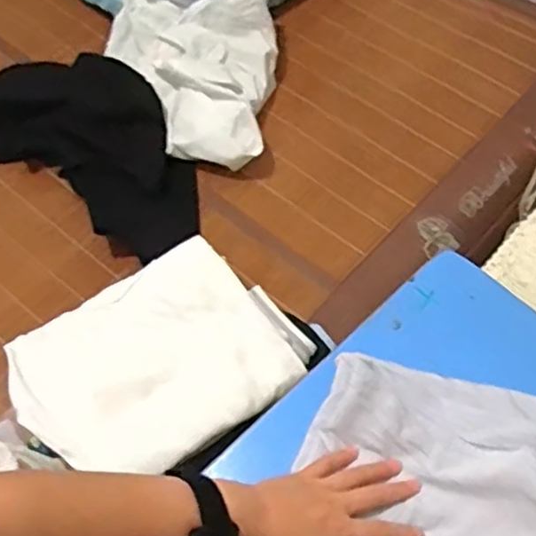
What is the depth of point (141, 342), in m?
0.770
